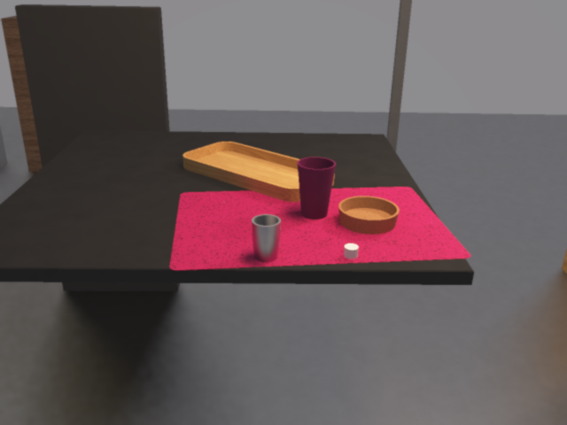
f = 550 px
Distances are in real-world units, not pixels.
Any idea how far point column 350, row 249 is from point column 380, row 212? 206 mm
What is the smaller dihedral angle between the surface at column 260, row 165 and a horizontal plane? 0°
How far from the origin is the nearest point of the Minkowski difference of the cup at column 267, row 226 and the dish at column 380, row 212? 169 mm
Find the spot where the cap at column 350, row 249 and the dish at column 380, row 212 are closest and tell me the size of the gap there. 81 mm
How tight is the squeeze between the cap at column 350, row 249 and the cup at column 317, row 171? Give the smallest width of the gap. 146 mm
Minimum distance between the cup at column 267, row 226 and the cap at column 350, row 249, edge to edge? 117 mm
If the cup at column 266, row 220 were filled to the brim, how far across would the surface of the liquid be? 43 mm
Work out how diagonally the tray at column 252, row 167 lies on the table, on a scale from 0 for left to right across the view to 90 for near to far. 38°
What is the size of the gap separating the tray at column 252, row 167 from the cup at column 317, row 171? 43 mm
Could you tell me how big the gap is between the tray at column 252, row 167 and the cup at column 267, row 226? 233 mm
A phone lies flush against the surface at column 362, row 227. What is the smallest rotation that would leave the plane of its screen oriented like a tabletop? 83°
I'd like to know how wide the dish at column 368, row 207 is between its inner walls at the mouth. 112 mm
